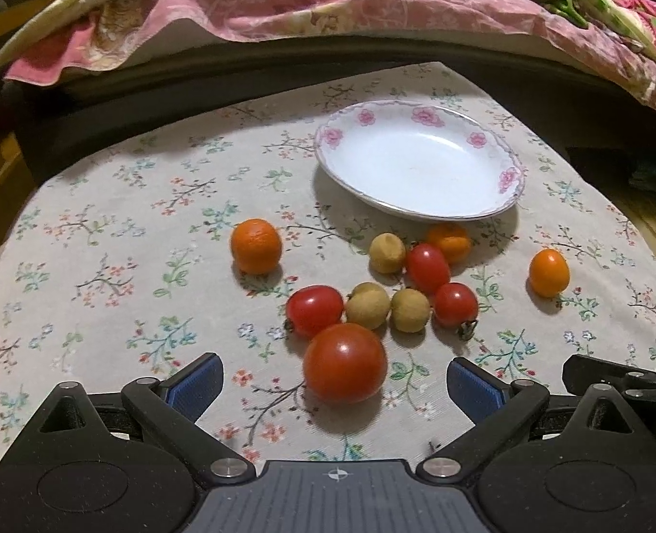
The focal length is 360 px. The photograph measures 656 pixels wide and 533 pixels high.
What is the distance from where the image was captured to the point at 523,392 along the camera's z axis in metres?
0.086

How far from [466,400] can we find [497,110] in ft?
1.446

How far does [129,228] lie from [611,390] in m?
0.320

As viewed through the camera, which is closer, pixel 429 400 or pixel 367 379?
pixel 367 379

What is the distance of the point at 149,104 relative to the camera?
0.349 metres

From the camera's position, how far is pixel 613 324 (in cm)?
21.7

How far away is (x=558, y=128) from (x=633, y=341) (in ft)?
1.754

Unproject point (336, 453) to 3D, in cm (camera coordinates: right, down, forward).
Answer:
(0.4, 9.7, 17.0)

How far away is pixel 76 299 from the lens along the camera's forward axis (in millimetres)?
221

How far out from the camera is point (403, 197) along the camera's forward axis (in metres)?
0.288

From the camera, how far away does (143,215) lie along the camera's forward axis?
0.916 feet

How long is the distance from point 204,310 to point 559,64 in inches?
26.12

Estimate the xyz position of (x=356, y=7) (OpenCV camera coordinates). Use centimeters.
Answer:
(3.0, -30.0, 33.7)

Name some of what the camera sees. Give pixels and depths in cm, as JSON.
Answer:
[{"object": "big tomato", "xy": [345, 362], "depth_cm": 16.5}, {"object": "pink quilt", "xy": [338, 4], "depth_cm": 32.2}, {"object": "white plate", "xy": [507, 178], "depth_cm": 28.5}, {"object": "floral tablecloth", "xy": [121, 250], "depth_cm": 25.2}]

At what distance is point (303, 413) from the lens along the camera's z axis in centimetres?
18.4

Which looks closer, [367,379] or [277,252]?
[367,379]

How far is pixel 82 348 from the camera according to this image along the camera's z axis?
19.7 centimetres

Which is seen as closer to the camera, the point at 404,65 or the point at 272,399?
the point at 272,399
